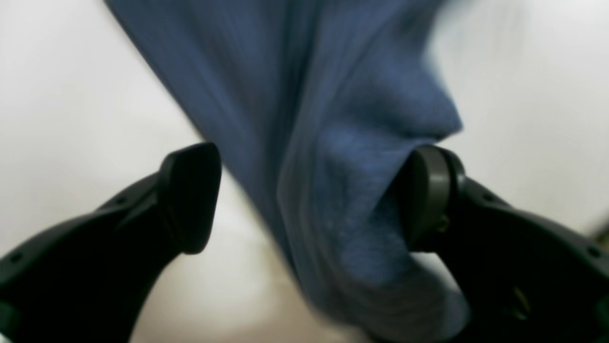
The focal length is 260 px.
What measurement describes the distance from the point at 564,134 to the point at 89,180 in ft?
0.997

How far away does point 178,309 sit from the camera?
200 millimetres

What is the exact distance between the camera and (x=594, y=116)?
109 millimetres

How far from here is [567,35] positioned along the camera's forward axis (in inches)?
4.23

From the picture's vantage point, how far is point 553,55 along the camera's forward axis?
0.110 m

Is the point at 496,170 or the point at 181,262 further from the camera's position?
the point at 181,262

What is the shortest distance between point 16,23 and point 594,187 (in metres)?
0.385

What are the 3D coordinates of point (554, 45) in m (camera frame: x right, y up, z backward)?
(0.106, 0.055, -0.110)

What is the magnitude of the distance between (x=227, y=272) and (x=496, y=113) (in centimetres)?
18.4

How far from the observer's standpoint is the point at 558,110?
0.370 feet

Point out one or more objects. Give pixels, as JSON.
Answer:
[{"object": "dark navy-blue heathered cotton T-shirt", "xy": [304, 119]}]

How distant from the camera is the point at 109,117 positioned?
0.186 m

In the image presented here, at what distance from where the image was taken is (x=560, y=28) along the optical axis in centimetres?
10.8

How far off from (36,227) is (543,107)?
386mm

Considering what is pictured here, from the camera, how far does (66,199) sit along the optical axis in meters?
0.216

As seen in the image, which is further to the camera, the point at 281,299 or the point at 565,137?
the point at 281,299

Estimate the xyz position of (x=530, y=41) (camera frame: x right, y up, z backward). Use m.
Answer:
(0.097, 0.058, -0.112)
